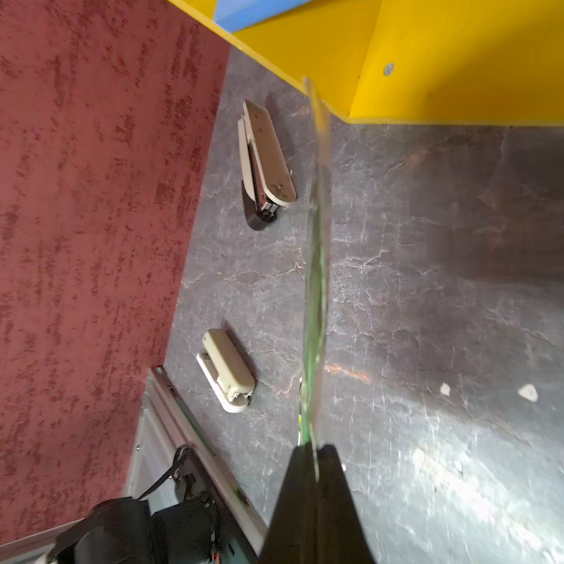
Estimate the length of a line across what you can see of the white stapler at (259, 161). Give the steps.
Real size ≈ 14.5 cm
Opposite edges: (246, 100), (273, 218)
Size in pixels = √((273 - 246)² + (218 - 100)²) = 121 px
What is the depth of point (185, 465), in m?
0.452
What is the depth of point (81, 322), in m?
0.529
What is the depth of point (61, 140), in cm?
45.9
